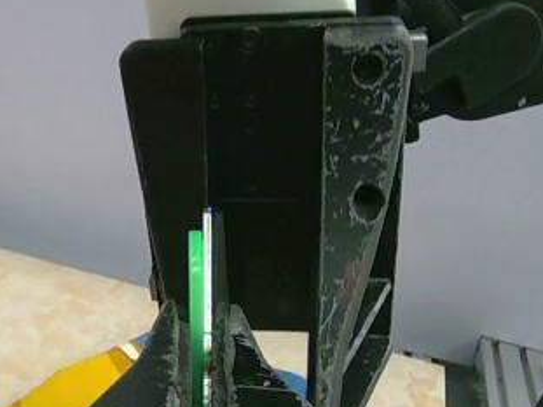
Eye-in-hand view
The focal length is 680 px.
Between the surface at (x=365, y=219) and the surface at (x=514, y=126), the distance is 602 millimeters.
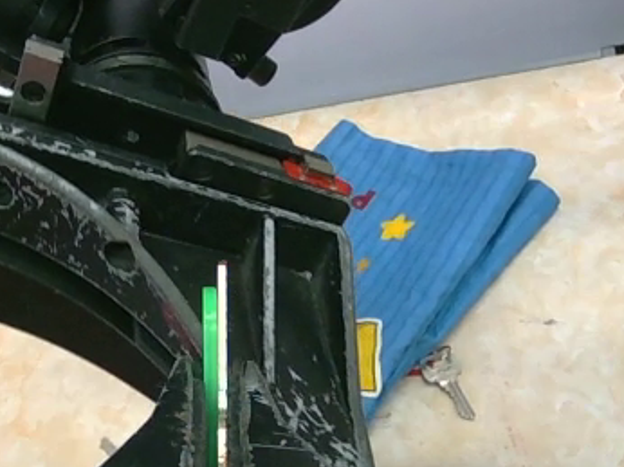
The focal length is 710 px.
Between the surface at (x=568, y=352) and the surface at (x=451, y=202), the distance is 134 millimeters.
